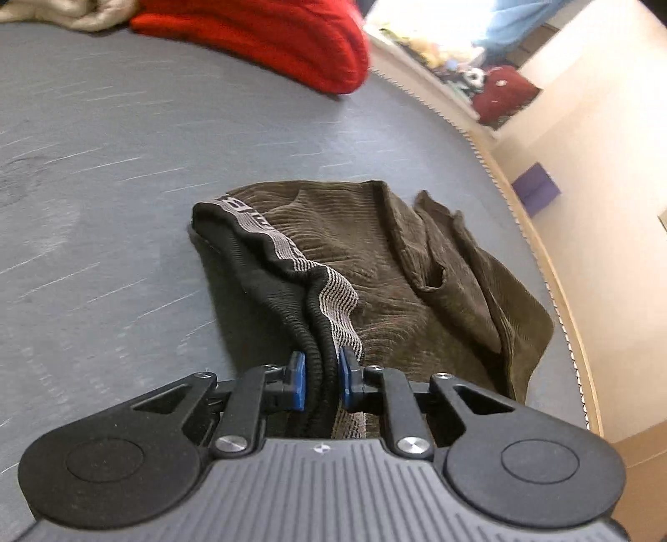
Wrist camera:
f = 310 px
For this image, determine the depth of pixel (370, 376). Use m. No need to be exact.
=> 0.11 metres
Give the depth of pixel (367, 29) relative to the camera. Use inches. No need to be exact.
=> 39 inches
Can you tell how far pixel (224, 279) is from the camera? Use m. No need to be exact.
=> 0.26 metres
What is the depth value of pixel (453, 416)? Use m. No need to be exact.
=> 0.08 metres
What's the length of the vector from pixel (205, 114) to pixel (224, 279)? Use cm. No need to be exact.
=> 29 centimetres
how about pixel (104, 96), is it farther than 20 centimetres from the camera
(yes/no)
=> yes
